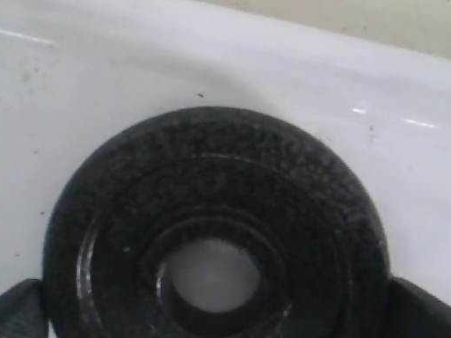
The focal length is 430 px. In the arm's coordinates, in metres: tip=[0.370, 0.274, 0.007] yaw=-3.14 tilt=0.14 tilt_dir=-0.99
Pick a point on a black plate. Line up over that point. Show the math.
Black plate: at (204, 168)
Going straight down, the gripper lands at: (217, 308)
Error right in the picture: about -0.003 m
Error up in the picture: about 0.041 m
Picture right, in the arm's axes = (cos(yaw), sin(yaw)) = (cos(-3.14), sin(-3.14)) = (-1.000, -0.002)
Picture up, in the arm's axes = (-sin(yaw), cos(yaw)) = (0.002, -1.000)
Move = error right * picture right + error up * picture up = -0.003 * (-1.000, -0.002) + 0.041 * (0.002, -1.000) = (0.003, -0.041) m
Target = tip + move = (0.370, 0.274) + (0.003, -0.041) = (0.373, 0.233) m
Distance to move = sqrt(0.003^2 + (-0.041)^2) = 0.041 m
Lined up to begin with (within 0.02 m)? 0.041 >= 0.02, so no
